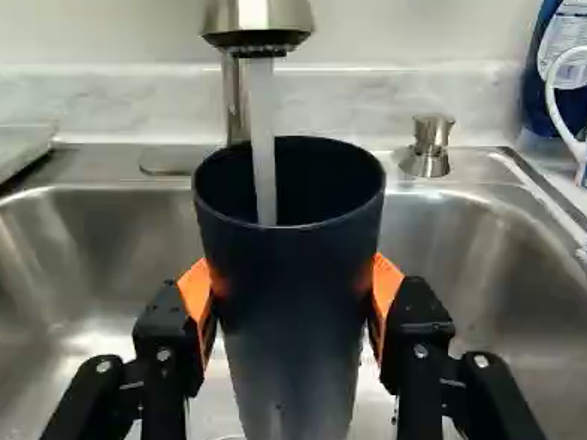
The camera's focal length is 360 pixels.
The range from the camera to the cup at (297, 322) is 129 mm.
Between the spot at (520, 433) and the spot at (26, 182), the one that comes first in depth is the spot at (520, 433).
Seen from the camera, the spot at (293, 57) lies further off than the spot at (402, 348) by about 304 mm.
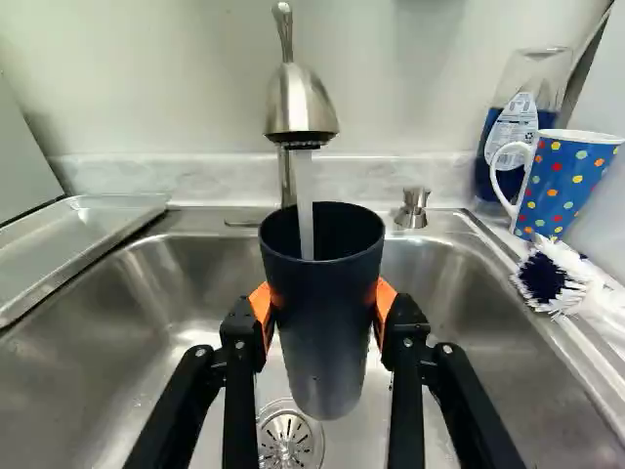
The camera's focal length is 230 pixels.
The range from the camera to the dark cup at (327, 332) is 130 mm.
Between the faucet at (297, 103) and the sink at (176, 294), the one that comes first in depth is the faucet.
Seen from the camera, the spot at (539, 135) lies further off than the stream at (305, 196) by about 138 mm.
